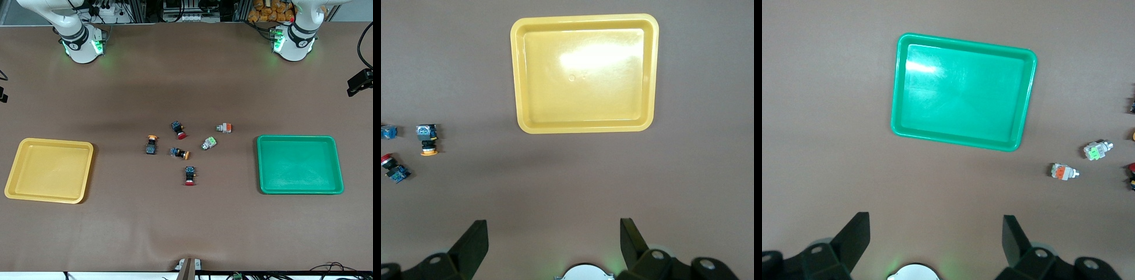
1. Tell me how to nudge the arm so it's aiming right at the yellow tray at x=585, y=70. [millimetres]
right 54 millimetres, up 185 millimetres
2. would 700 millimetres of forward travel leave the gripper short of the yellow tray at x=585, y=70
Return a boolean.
false
